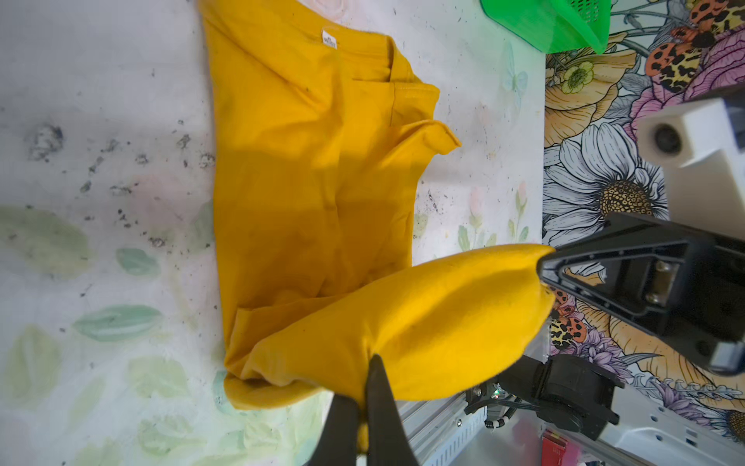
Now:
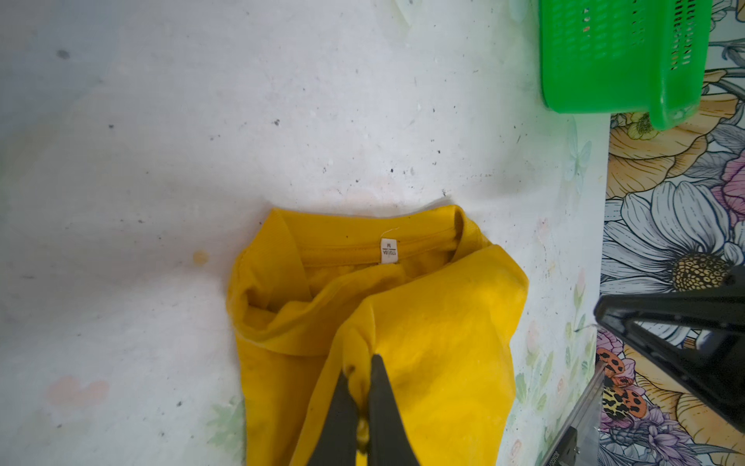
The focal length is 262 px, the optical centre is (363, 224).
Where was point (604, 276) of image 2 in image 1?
[548, 214]
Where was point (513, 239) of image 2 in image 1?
[455, 98]
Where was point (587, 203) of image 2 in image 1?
[525, 124]
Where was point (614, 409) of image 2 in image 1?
[560, 339]
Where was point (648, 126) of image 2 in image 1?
[576, 82]
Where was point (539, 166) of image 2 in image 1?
[478, 55]
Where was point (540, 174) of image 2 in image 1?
[479, 63]
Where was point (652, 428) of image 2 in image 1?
[591, 349]
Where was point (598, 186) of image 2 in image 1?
[536, 118]
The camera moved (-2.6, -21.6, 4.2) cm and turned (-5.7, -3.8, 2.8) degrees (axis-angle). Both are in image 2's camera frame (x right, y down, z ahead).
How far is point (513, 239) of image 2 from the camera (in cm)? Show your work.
In image 1: (455, 98)
Lens distortion: small, but non-square pixels can throw off triangulation
Depth ≈ 28.7 cm
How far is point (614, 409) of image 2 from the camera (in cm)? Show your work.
In image 1: (560, 339)
Lens distortion: small, but non-square pixels can throw off triangulation
Depth ≈ 59.9 cm
